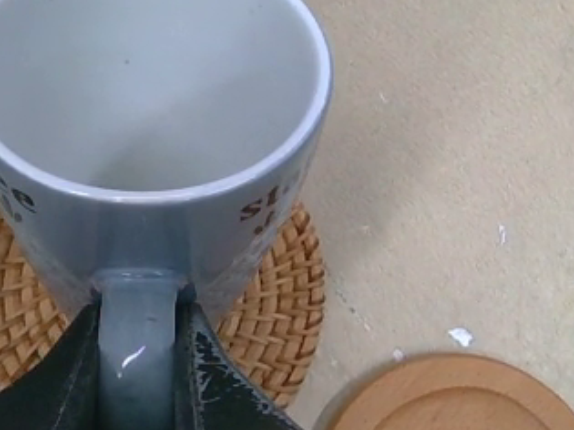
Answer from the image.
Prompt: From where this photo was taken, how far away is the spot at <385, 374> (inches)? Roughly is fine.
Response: 9 in

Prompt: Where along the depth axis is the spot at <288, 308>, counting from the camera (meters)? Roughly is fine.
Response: 0.22 m

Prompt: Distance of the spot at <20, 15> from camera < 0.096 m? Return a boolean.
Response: False

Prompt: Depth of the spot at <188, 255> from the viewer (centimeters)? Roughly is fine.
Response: 13 cm

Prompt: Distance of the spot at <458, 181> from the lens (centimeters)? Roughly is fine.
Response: 24 cm

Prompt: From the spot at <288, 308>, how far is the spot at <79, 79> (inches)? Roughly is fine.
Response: 4 in

